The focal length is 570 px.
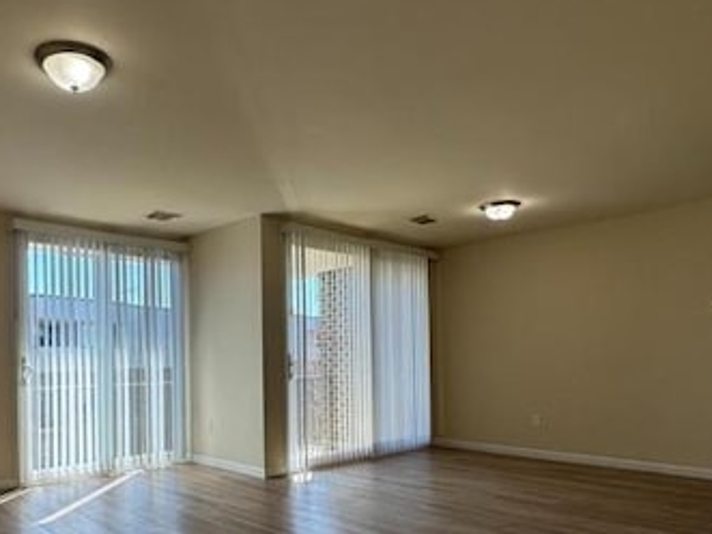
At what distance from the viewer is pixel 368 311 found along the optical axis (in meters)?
6.21

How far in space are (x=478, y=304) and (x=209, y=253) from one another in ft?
10.5

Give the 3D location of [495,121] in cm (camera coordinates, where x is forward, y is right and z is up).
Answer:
(360, 74, 77)

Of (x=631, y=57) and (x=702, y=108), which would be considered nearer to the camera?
(x=631, y=57)

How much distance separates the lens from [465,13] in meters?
2.54

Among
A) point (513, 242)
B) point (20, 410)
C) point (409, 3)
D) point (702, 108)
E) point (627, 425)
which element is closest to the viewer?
point (409, 3)

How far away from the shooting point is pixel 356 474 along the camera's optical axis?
16.8 feet

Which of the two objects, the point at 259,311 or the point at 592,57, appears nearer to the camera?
the point at 592,57

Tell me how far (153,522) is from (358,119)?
2809 mm

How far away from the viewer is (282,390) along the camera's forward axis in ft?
17.0

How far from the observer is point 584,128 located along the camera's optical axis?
3.82m

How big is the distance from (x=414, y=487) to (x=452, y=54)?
3.31 metres

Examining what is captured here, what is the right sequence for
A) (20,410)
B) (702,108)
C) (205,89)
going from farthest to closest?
1. (20,410)
2. (702,108)
3. (205,89)

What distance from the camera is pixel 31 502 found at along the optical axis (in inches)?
148

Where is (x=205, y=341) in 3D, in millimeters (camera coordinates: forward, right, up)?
(5639, -1576, -777)

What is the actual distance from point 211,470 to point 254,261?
206cm

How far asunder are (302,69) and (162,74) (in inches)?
25.6

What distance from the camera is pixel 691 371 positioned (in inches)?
218

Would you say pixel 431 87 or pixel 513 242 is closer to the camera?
pixel 431 87

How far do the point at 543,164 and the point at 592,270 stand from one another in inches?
87.0

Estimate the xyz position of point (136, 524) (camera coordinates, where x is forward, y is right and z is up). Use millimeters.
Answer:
(3329, -1443, -1685)

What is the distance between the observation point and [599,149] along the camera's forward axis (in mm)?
4201

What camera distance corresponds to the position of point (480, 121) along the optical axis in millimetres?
3585
